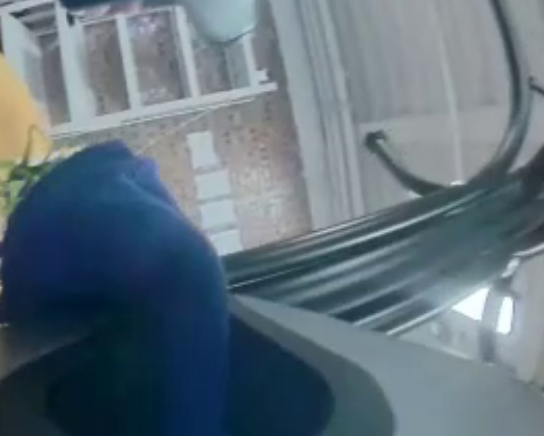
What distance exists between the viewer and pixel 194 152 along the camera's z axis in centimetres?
262.9

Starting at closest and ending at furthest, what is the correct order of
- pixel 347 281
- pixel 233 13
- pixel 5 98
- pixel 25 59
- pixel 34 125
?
pixel 233 13, pixel 347 281, pixel 5 98, pixel 34 125, pixel 25 59

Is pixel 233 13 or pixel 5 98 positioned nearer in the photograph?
pixel 233 13

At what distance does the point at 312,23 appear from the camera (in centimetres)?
239.1

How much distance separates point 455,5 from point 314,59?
1.286m

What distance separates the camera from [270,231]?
3034 millimetres

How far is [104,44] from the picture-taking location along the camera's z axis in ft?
6.924

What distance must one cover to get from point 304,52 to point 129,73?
5.395 ft

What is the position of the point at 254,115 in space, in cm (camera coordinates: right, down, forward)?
(-13.8, -91.1, 271.0)

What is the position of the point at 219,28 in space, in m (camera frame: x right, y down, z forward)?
(-0.017, -0.069, 0.099)

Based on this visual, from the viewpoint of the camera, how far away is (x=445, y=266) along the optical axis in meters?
0.164

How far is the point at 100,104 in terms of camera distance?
223.6 cm

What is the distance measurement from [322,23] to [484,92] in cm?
133.6

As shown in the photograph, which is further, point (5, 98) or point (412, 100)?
point (412, 100)

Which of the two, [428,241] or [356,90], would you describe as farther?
[356,90]

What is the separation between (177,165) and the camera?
2613mm

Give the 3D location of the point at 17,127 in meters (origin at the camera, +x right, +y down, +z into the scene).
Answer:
(-0.713, -0.227, 0.674)

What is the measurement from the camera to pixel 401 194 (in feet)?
8.508

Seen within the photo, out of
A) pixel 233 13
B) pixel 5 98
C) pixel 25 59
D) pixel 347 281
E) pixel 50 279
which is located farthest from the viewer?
pixel 25 59

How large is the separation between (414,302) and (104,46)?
284.3 centimetres

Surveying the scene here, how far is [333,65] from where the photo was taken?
236.0 cm

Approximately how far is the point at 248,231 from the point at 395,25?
2.126m

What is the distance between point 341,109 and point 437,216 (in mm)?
2513
